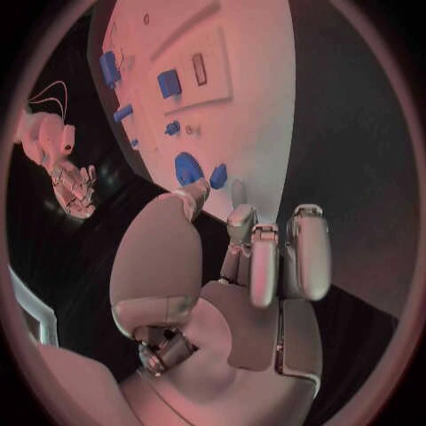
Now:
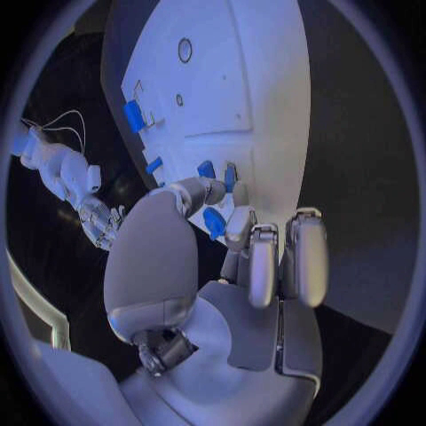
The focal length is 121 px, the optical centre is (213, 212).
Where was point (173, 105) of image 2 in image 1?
[142, 29]
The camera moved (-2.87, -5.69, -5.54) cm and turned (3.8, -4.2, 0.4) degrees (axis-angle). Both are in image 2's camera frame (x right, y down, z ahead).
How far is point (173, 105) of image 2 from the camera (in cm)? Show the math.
Match in image 1: (142, 29)
Lens distortion: too large to triangulate
Estimated depth ≈ 13.5 cm
